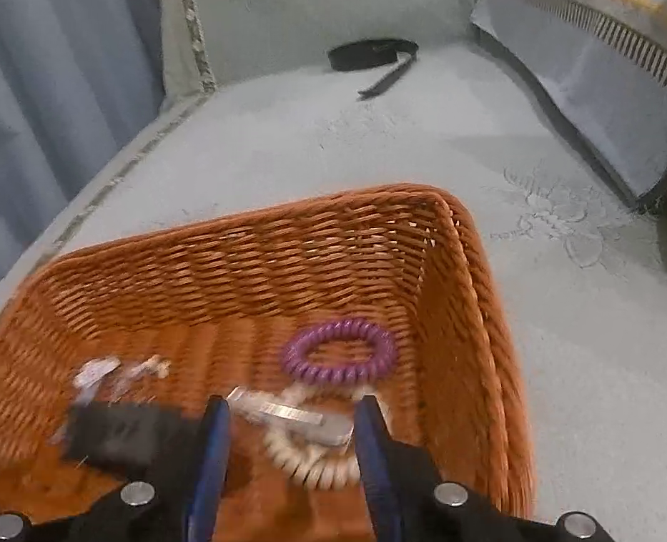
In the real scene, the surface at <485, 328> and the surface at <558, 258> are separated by 16.0 cm, point to point.
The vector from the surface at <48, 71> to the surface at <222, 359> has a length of 72.9 cm.
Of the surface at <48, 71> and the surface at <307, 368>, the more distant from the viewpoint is the surface at <48, 71>.
